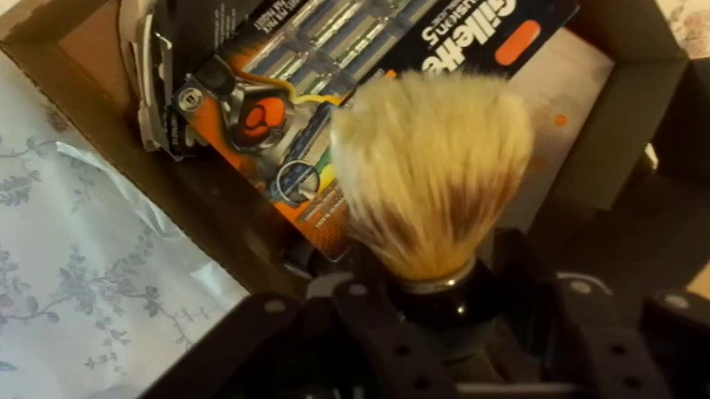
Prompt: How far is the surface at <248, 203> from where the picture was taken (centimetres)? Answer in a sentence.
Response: I'd estimate 36.7 centimeters.

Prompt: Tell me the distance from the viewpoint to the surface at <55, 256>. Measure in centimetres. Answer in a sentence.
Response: The camera is 35.7 centimeters from the surface at <55, 256>.

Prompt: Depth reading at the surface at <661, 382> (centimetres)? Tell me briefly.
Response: About 9.1 centimeters.

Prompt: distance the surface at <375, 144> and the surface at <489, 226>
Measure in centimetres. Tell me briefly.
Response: Around 3.7 centimeters, point to point.

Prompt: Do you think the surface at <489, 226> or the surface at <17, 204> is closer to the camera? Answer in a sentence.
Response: The surface at <489, 226> is closer.

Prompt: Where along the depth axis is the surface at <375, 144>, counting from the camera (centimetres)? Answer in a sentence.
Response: Its depth is about 13.5 centimeters.

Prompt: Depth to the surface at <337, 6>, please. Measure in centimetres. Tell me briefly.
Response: Estimated at 32.1 centimeters.

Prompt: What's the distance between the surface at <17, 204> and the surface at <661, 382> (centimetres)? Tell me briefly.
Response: approx 36.1 centimeters

